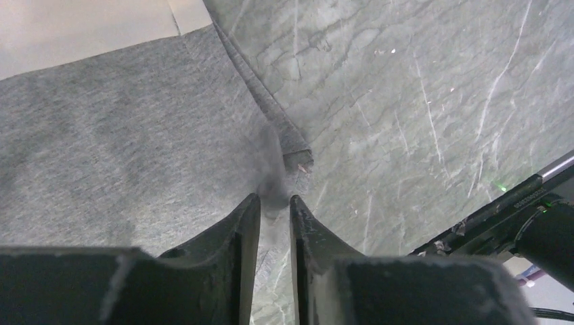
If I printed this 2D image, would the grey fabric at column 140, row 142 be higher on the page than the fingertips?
Yes.
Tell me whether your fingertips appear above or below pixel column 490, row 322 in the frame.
Above.
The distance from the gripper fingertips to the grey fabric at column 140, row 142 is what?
7.1 centimeters.
